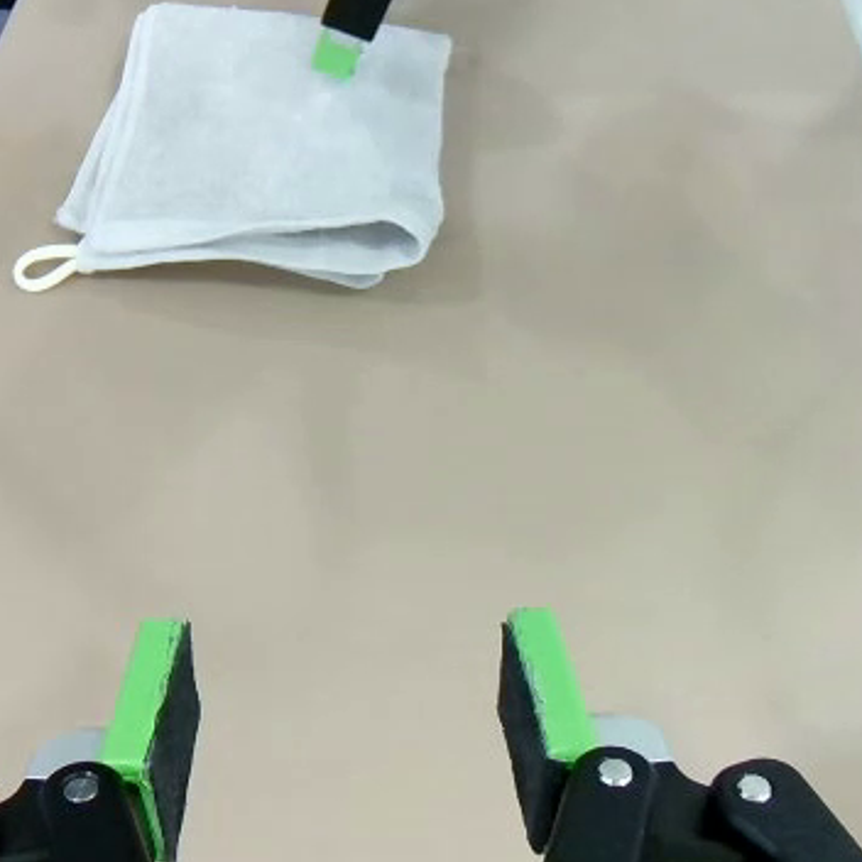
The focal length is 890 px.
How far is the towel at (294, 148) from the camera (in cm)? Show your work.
Real size ≈ 19.7 cm
Edge pixels: (89, 148), (439, 148)
Apparent size = 439 − 89 = 350 px
Depth = focal length × real size / apparent size = 890 × 19.7 / 350 = 50.1 cm
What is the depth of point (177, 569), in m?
0.391
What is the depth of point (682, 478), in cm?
42.3
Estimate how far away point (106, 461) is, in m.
0.406
